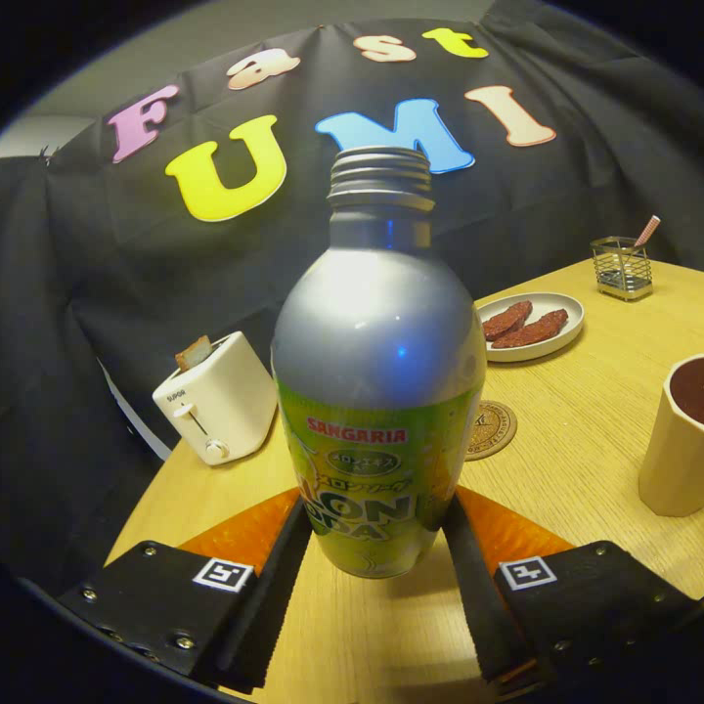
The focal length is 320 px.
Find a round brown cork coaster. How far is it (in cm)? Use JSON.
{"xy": [493, 421], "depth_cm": 29.5}
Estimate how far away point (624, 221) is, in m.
0.680
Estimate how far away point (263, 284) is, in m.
0.689
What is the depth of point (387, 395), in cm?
7.1
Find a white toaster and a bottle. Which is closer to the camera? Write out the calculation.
White toaster: pixel (215, 399), depth ≈ 36.6 cm
Bottle: pixel (375, 348), depth ≈ 6.9 cm
Depths: 6.9 < 36.6
Answer: bottle
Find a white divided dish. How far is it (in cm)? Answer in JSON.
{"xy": [546, 301], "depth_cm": 49.2}
